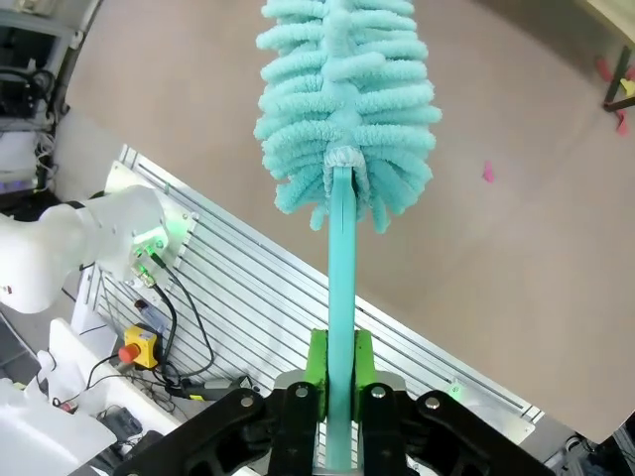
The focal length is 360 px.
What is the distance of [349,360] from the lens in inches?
4.52

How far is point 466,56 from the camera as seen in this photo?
351mm

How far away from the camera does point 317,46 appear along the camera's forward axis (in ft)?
0.38

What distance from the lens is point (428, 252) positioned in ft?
1.39

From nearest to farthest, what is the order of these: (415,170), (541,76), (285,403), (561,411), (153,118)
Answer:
(285,403) < (415,170) < (541,76) < (561,411) < (153,118)

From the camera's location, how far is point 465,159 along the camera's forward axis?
1.255ft

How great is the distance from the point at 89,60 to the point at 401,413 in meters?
0.76

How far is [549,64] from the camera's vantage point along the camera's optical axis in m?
0.32

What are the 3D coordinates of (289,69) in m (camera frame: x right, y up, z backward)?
(-0.007, 0.063, -0.118)

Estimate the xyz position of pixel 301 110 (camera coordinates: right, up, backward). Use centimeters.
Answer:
(-0.3, 4.6, -11.4)

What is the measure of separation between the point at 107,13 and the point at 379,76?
0.69 meters

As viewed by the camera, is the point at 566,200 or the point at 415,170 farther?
the point at 566,200

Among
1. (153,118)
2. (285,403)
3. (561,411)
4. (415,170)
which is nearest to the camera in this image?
(285,403)

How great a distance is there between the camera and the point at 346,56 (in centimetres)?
10.9

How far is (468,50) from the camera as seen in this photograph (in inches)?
13.71

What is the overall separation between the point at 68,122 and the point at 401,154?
6.809 ft

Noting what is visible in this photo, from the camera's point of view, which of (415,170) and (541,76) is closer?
(415,170)

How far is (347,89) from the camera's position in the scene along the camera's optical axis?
0.364ft

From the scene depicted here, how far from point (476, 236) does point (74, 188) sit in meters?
1.94

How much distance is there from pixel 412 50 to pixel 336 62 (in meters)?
0.03

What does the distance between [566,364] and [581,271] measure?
0.429 ft

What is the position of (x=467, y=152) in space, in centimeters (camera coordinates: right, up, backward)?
(18.2, 11.1, -38.0)

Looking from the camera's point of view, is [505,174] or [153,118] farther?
[153,118]
